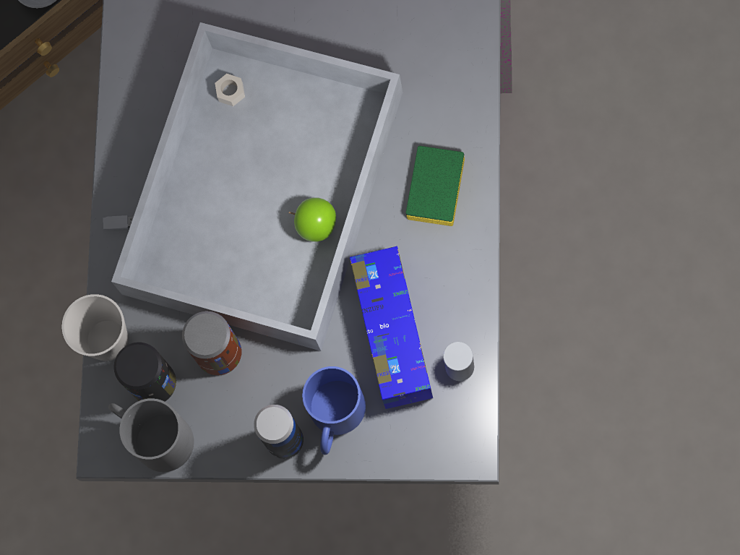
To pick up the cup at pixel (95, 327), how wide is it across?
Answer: 0.1 metres
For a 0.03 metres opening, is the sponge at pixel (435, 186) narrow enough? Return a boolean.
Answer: False
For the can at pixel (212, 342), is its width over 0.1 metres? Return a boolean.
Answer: False
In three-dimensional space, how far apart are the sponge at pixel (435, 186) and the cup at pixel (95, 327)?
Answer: 0.5 metres
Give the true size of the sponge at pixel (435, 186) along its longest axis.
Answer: 0.1 metres
